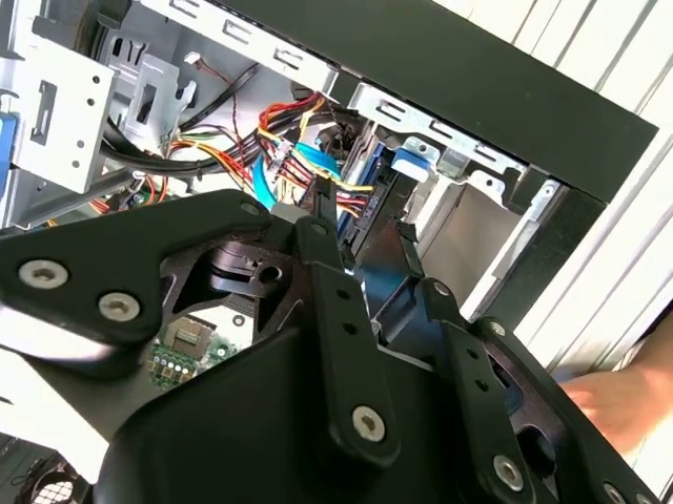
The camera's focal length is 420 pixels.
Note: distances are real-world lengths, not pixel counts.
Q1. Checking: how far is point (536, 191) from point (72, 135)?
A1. ~8 inches

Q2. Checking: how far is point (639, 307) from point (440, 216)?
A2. ~9 inches

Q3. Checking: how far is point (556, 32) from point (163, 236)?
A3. ~14 inches

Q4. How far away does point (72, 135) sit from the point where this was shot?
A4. ~8 inches

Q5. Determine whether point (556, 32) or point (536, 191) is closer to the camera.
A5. point (536, 191)

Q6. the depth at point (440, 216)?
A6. ~15 inches

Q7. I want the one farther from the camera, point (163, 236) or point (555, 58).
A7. point (555, 58)

